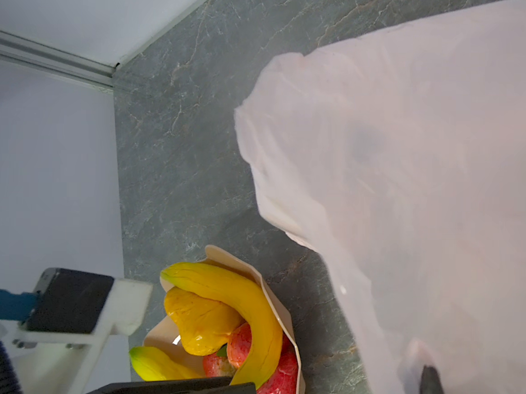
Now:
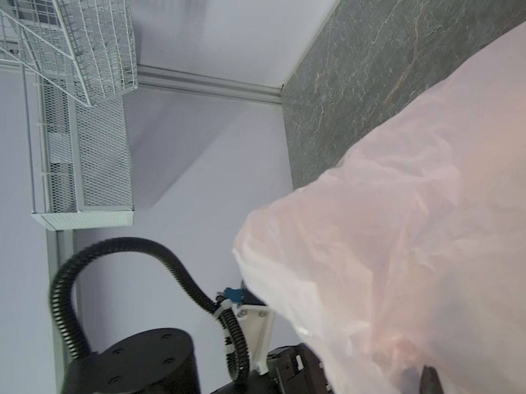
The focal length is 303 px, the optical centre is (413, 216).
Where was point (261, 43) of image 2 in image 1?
[88, 2]
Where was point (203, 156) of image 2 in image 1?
out of view
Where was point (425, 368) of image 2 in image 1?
on the gripper
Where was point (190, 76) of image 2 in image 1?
out of view
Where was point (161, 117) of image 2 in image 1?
out of view
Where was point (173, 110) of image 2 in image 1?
out of view
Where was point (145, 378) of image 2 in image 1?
moved
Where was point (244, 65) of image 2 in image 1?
[51, 21]
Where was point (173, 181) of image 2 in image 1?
out of view
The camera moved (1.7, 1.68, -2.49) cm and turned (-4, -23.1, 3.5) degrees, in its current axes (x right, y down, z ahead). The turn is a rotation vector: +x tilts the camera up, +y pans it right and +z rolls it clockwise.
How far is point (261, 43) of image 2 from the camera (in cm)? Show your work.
In image 1: (88, 2)
Lens distortion: small, but non-square pixels can throw off triangulation
Estimated depth: about 60.7 cm
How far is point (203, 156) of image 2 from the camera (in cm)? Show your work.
In image 1: out of view, so can't triangulate
Estimated depth: about 65.8 cm
